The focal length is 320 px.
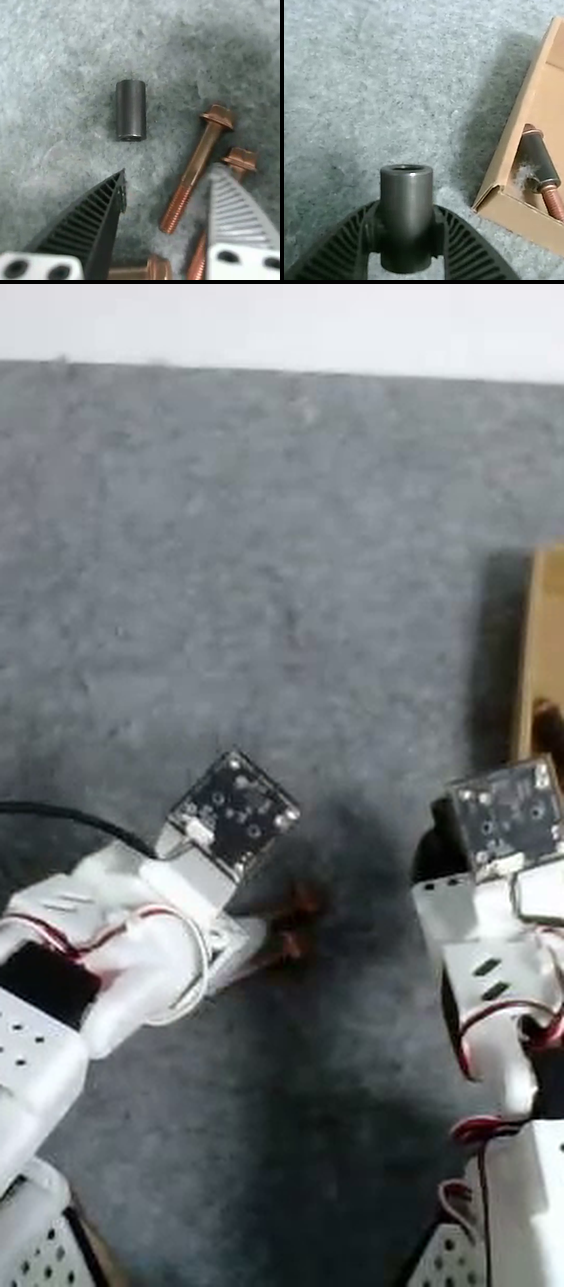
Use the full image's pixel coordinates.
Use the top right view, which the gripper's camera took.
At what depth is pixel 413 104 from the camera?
0.220 m

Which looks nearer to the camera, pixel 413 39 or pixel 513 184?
pixel 513 184

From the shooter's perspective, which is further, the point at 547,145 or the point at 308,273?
the point at 547,145

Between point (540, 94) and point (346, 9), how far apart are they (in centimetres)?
16.3

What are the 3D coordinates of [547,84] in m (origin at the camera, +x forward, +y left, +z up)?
(0.251, -0.095, 0.042)

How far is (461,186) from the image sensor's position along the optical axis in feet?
0.638

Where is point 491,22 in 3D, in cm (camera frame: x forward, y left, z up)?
(28.3, -5.8, 10.1)

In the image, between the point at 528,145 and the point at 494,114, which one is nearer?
the point at 528,145

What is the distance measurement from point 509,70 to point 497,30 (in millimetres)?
45

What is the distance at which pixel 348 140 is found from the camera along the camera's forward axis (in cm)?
19.6

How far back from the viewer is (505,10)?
296mm

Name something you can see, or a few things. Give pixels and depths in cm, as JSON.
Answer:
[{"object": "dark sleeve", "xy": [406, 193], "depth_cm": 10.5}]

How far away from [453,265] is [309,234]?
100mm

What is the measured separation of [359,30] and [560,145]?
0.551ft

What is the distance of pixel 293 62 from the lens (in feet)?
0.721

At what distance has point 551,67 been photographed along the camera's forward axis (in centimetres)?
26.1

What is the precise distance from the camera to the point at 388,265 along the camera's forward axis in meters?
0.111

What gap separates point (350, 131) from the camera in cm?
20.0
